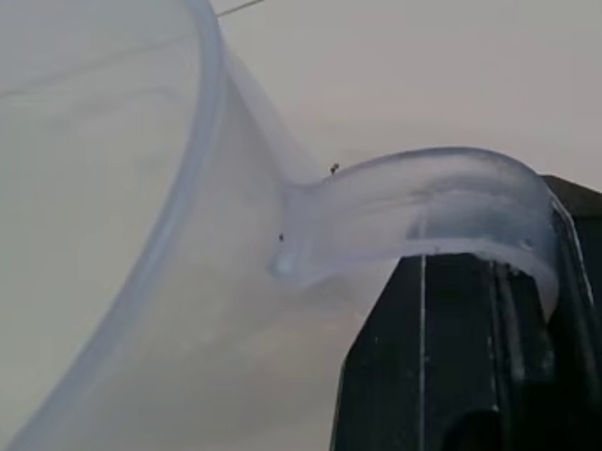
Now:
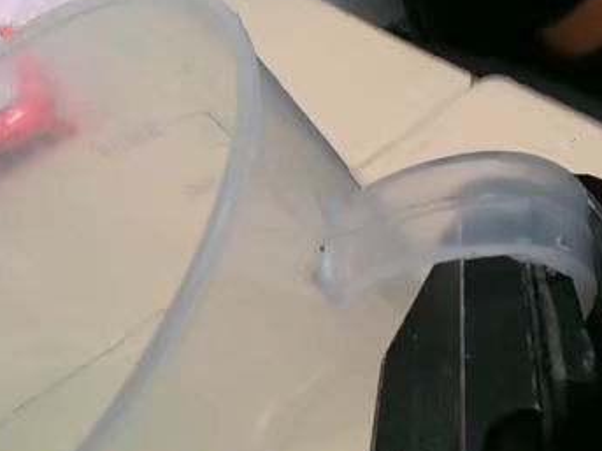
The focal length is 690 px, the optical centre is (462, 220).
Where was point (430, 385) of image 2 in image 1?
on the gripper
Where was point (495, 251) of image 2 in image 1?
moved
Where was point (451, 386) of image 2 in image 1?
on the gripper
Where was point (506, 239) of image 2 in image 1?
moved
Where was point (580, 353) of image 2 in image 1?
on the gripper
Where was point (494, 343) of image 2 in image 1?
on the gripper
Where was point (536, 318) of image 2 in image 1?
on the gripper
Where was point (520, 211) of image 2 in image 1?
moved
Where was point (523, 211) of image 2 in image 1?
moved
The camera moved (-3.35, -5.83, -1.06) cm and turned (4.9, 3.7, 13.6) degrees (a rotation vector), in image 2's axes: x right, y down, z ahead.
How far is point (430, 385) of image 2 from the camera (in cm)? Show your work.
Match in image 1: it moves with the camera, so can't triangulate
Depth by eye ≈ 6.0 cm
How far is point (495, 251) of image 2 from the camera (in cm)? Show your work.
Match in image 1: it moved, so can't triangulate
Depth by eye ≈ 7.2 cm
